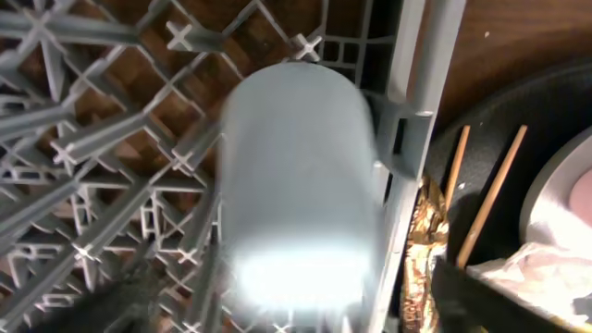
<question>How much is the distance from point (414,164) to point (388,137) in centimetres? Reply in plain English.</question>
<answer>I get 2.3 cm.</answer>
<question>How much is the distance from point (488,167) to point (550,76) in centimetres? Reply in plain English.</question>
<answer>I get 7.8 cm.</answer>
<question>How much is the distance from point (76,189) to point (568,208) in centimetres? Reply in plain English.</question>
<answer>I get 40.5 cm.</answer>
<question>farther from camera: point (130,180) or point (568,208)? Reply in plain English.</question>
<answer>It's point (568,208).</answer>
